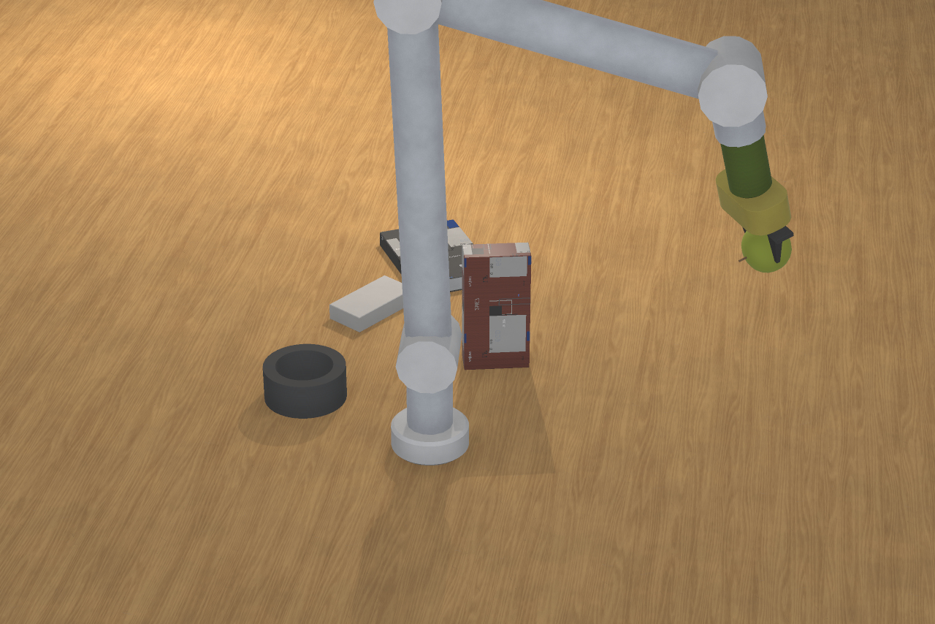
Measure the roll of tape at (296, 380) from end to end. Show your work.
Actual size ≈ 10.6 cm
Opposite edges: (263, 382), (345, 379)
Apparent size = √((345 - 263)² + (382 - 379)²) = 82 px
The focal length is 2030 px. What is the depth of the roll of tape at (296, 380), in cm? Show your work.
Distance = focal length × actual size / apparent size = 2030 × 10.6 / 82 = 262.4 cm
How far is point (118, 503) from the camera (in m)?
2.470
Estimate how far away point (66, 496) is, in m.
2.482
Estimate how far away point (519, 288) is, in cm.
268.1
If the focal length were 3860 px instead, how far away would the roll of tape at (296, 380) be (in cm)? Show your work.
Distance = focal length × actual size / apparent size = 3860 × 10.6 / 82 = 499.0 cm
